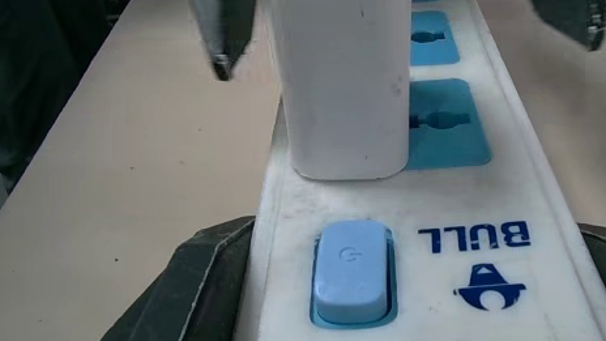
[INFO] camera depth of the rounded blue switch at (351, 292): 7 centimetres
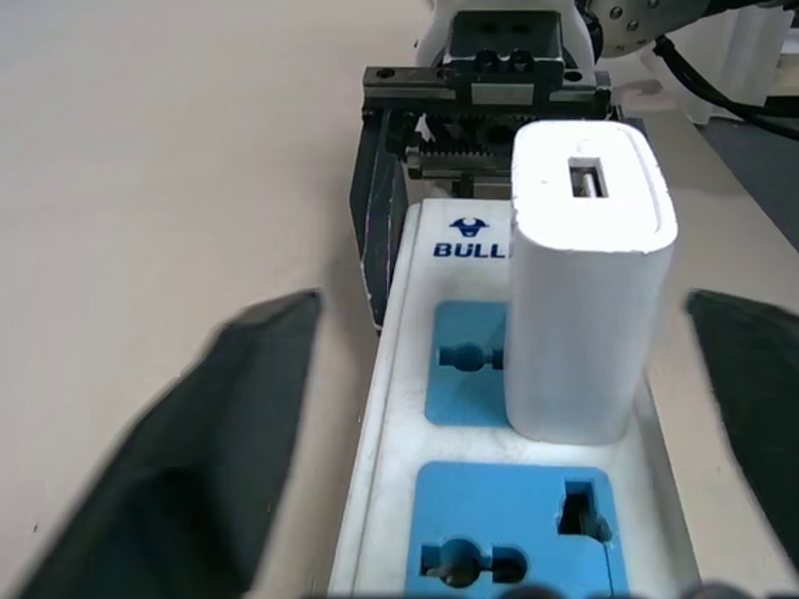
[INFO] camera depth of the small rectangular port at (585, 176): 10 centimetres
